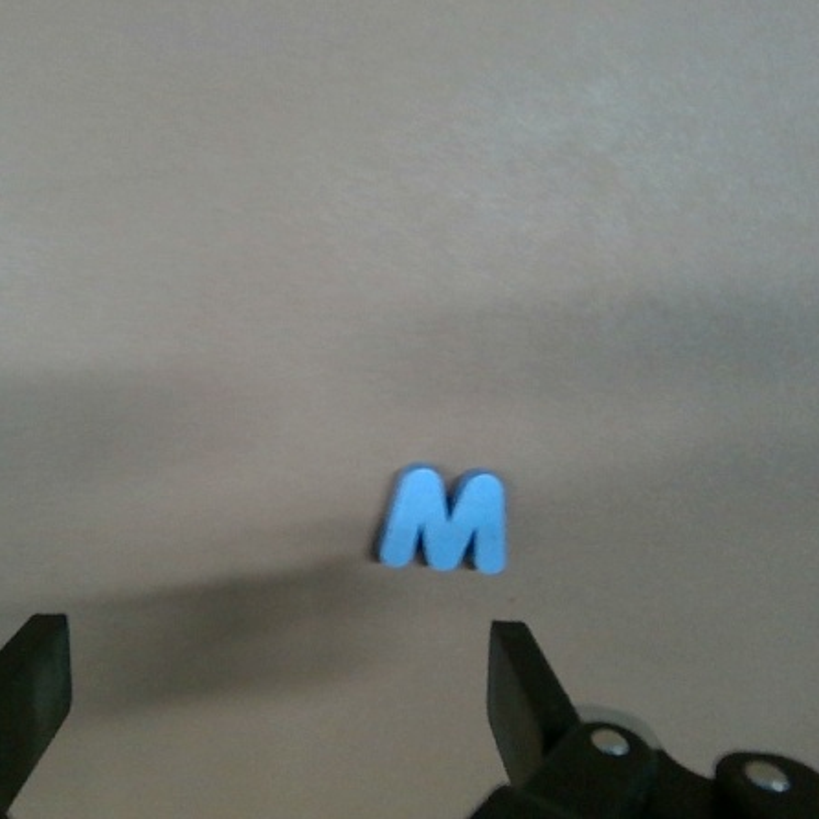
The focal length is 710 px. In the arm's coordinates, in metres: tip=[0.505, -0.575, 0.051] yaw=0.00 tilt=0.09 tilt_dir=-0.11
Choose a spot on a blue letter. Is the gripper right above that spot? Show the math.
Blue letter: pixel (419, 515)
Going straight down, the gripper lands at: (275, 568)
Gap right in the picture ≈ 0.044 m
Gap up in the picture ≈ 0.017 m
Picture right, in the arm's axes = (cos(yaw), sin(yaw)) = (cos(0.00), sin(0.00)) = (1.000, 0.000)
Picture up, in the arm's axes = (-sin(yaw), cos(yaw)) = (0.000, 1.000)
Move = gap right · picture right + gap up · picture up = 0.044 · (1.000, 0.000) + 0.017 · (0.000, 1.000) = (0.044, 0.017) m
Target = tip + move = (0.505, -0.575) + (0.044, 0.017) = (0.549, -0.558) m
Length of the move = √(0.044² + 0.017²) = 0.047 m
Lined up (within 0.02 m)? 0.047 ≥ 0.02, so no
